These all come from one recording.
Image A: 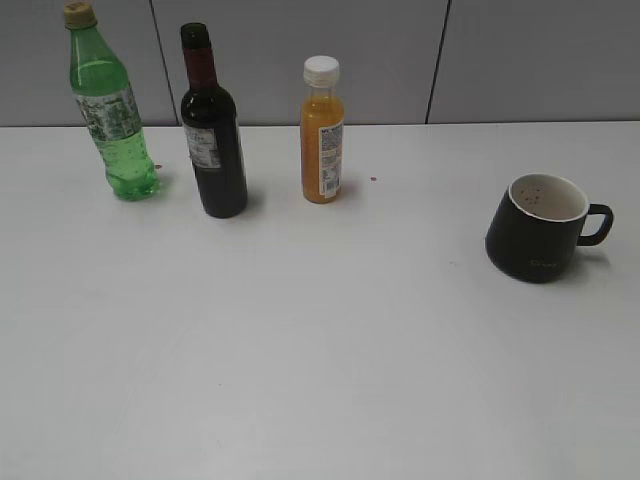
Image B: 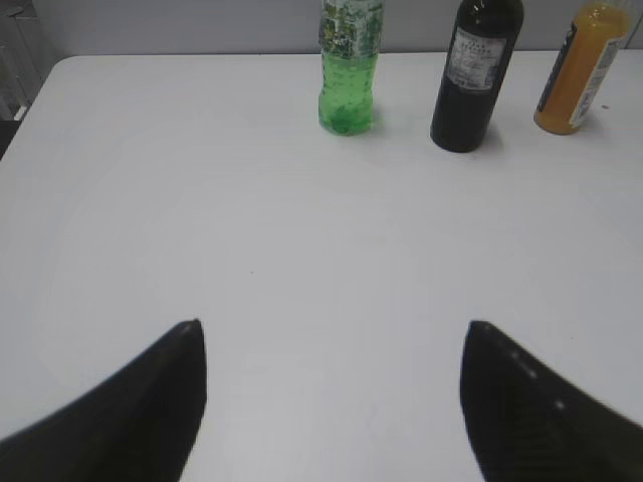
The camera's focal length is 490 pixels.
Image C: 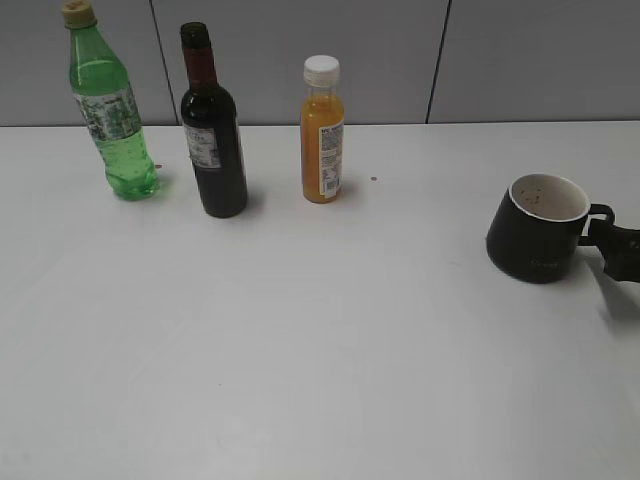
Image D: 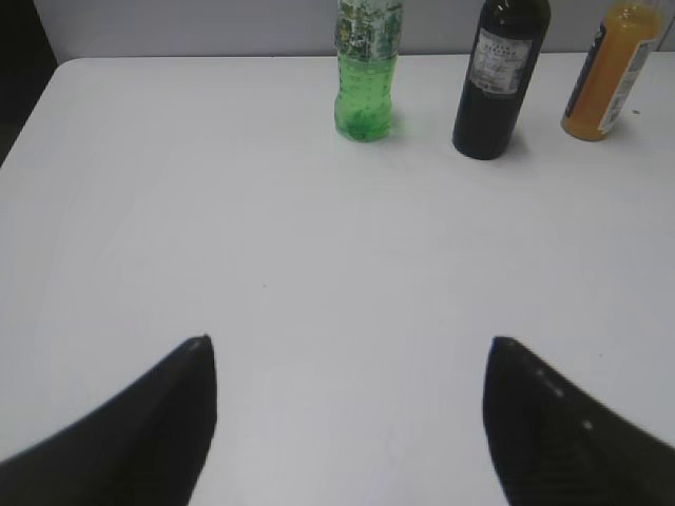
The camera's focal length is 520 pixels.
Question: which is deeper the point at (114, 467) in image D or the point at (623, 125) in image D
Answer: the point at (623, 125) in image D

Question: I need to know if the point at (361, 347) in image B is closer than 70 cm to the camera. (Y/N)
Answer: Y

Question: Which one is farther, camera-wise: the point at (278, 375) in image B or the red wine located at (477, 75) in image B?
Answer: the red wine located at (477, 75) in image B

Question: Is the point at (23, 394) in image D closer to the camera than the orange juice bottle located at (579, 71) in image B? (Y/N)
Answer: Y

